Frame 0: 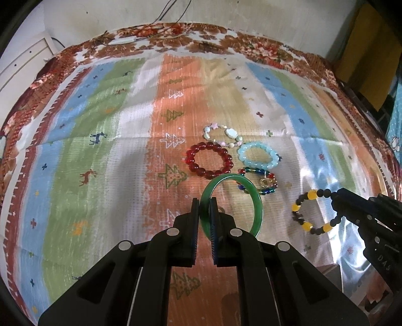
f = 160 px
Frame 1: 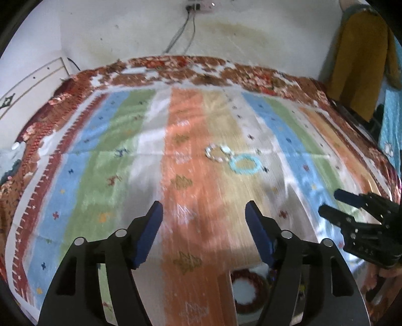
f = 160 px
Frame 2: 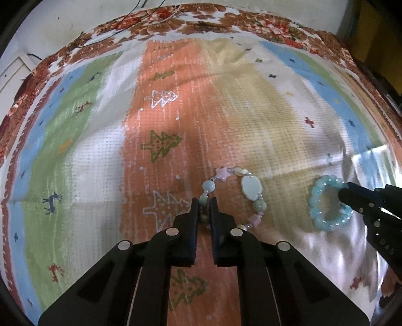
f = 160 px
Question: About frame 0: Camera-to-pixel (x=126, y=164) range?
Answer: approximately 0.216m

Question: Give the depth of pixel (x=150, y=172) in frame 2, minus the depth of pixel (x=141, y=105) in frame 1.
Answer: -0.341m

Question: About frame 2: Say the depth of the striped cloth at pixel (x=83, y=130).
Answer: approximately 0.157m

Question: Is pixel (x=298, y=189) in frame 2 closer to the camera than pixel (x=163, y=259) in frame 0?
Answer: no

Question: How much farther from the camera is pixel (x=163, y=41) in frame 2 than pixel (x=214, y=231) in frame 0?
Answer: 0.210m

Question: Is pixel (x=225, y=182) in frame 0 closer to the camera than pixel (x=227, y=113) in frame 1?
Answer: yes

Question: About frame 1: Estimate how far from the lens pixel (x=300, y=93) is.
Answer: approximately 0.805m

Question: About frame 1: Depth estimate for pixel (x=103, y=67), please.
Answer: approximately 0.683m

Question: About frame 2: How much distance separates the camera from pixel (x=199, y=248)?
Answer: approximately 0.107m

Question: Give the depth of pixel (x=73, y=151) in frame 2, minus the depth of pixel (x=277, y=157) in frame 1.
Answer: -0.235m

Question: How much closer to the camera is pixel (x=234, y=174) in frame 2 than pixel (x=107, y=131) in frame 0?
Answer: 0.107m

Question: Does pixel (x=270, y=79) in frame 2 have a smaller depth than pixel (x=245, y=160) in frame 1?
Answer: yes

